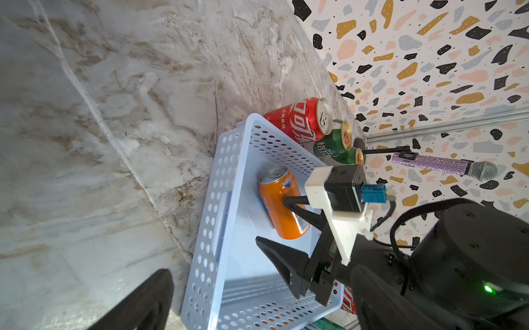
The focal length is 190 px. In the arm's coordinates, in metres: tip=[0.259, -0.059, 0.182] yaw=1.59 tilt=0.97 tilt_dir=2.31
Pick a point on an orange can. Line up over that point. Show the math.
Orange can: pixel (278, 184)
Going straight down, the gripper lands at: (151, 232)
Gap right in the picture: about 0.157 m
Gap up in the picture: about 0.052 m
Picture right, in the arm's axes = (cos(yaw), sin(yaw)) = (cos(1.59), sin(1.59)) = (-0.019, 1.000)
Picture up, in the arm's axes = (-sin(yaw), cos(yaw)) = (-1.000, -0.019)
Move = gap right * picture right + gap up * picture up = 0.157 * (-0.019, 1.000) + 0.052 * (-1.000, -0.019) = (-0.055, 0.156) m
New position = tip + move = (0.259, -0.059) + (-0.055, 0.156) = (0.204, 0.097) m
Distance to move = sqrt((-0.055)^2 + 0.156^2) = 0.165 m
Already lined up (within 0.02 m)? 0.165 >= 0.02, so no
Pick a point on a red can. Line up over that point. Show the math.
Red can: pixel (304, 119)
Going straight down, the gripper lands at: (151, 232)
Gap right in the picture: about 0.166 m
Gap up in the picture: about 0.141 m
Picture right, in the arm's axes = (cos(yaw), sin(yaw)) = (cos(1.59), sin(1.59)) = (-0.019, 1.000)
Picture up, in the arm's axes = (-sin(yaw), cos(yaw)) = (-1.000, -0.019)
Move = gap right * picture right + gap up * picture up = 0.166 * (-0.019, 1.000) + 0.141 * (-1.000, -0.019) = (-0.144, 0.163) m
New position = tip + move = (0.259, -0.059) + (-0.144, 0.163) = (0.115, 0.104) m
Distance to move = sqrt((-0.144)^2 + 0.163^2) = 0.217 m
Already lined up (within 0.02 m)? 0.217 >= 0.02, so no
